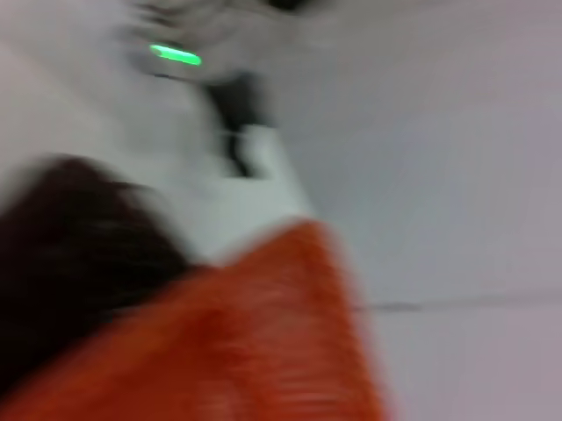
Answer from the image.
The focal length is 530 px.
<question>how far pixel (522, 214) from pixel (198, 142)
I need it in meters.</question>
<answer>0.421 m.</answer>
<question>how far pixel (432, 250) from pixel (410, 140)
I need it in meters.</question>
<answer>0.154 m.</answer>
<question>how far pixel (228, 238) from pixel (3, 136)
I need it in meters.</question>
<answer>0.268 m.</answer>
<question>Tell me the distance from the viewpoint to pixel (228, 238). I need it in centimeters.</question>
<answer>57.6 cm.</answer>
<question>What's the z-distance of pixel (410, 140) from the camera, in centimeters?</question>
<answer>74.0 cm.</answer>
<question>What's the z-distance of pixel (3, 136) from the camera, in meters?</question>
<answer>0.350 m.</answer>
